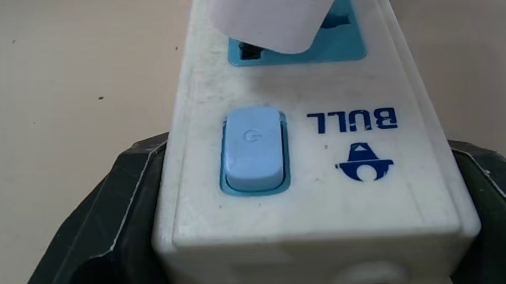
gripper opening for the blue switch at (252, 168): 1.1 cm
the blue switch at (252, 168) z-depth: 6.9 cm
